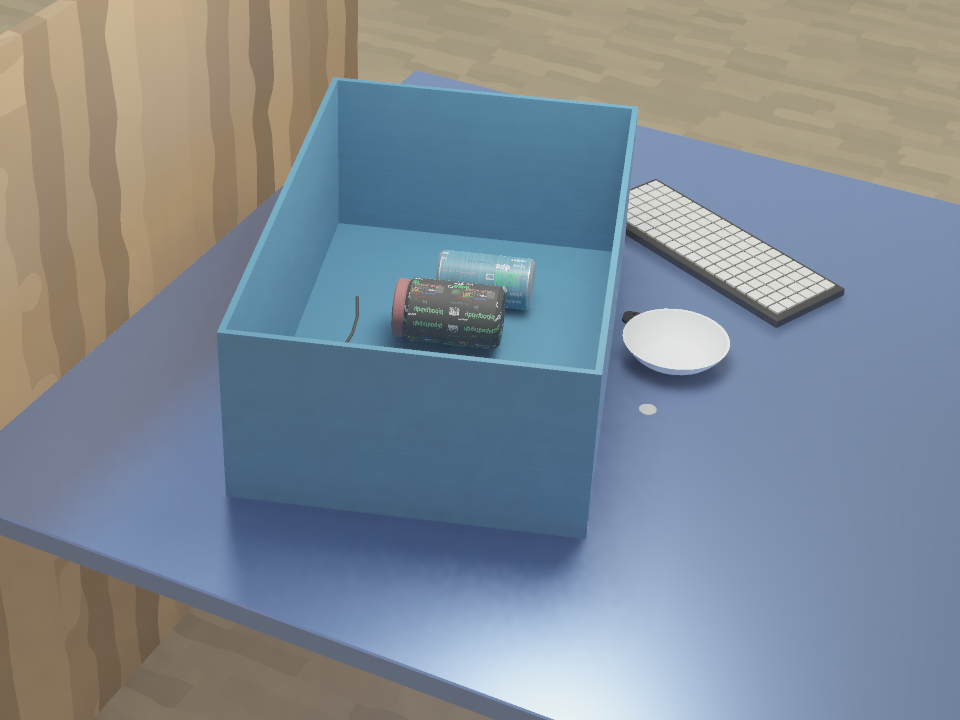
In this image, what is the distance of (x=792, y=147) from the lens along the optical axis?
4265mm

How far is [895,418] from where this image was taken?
7.002 ft

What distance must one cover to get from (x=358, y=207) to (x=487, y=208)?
0.178 m

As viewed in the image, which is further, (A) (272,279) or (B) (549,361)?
(B) (549,361)

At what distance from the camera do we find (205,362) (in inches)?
85.50

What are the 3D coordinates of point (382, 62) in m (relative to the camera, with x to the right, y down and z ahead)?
(-0.249, -0.761, 4.551)

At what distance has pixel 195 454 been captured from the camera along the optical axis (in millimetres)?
2025

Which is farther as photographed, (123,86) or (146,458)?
(123,86)

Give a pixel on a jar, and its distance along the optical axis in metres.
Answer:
[448,312], 2.166 metres

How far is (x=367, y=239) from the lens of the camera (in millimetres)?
2414

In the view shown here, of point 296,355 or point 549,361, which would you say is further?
point 549,361

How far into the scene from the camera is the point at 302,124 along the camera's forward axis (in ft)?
9.122

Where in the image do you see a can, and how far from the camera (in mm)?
[491,273], 2249 mm

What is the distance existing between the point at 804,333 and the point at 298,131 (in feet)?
3.008

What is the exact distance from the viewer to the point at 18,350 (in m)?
2.235

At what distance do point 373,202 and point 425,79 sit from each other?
18.33 inches

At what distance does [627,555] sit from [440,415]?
256 mm

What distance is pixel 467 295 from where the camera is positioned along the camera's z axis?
85.47 inches

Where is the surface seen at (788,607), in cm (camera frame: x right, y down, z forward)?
(32.2, 25.8, 185.7)
